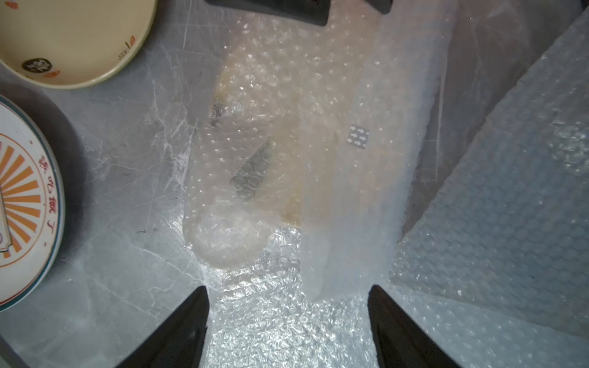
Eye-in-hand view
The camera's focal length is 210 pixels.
The z-distance from the camera to point 448,306 is eighteen centimetres.
Relative to the camera, point 278,208 sits at a depth of eighteen centimetres.
The Euclidean distance from point 278,208 to point 304,79 measures eleven centimetres.
Point 319,65 lies at roughly eighteen centimetres from the camera.
